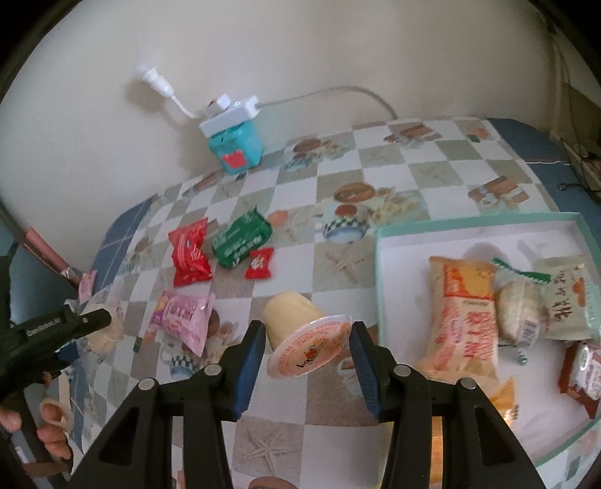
Operator: How far does the camera sit from the teal carton seen at (237, 149)?
Robot: ~36.6 centimeters.
Operator: distance camera the cream pudding cup seen at (297, 324)
Robot: ~10.2 centimeters.
Operator: Guess how far the red packet seen at (190, 260) is from the lens.
Robot: ~26.6 centimeters.
Operator: I want to know how far the small red candy seen at (259, 263) is from the camera.
Robot: ~24.6 centimeters.
